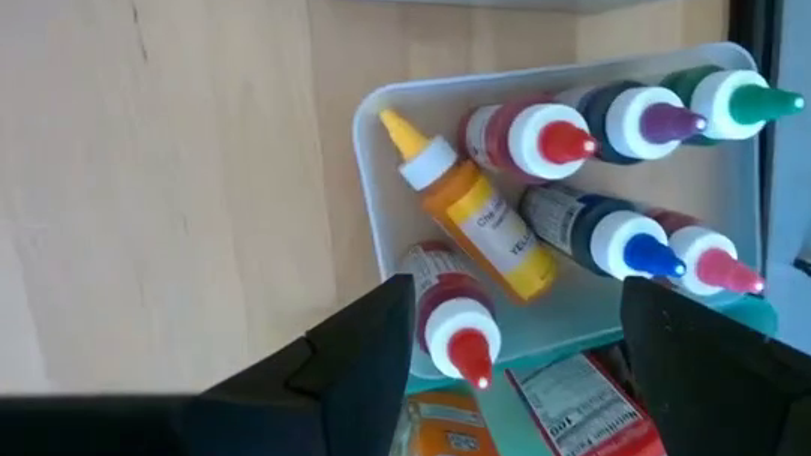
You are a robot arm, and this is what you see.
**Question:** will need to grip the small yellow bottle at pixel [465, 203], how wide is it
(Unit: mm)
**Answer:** ~32 mm

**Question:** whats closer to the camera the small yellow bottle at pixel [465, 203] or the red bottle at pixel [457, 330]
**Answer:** the red bottle

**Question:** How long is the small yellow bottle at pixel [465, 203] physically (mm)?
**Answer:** ~122 mm

